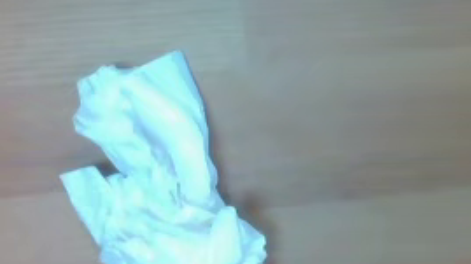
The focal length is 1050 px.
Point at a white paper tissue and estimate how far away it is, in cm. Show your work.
Location: (158, 219)
Edge pixels: (81, 219), (210, 162)
Size in the image = sqrt((210 - 81)^2 + (219 - 162)^2) = 141 px
True size: about 6.3 cm
Depth = focal length * true size / size in the image = 1050 * 6.3 / 141 = 46.9 cm
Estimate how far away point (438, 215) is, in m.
0.467
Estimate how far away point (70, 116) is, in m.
0.468
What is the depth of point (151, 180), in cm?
46.2
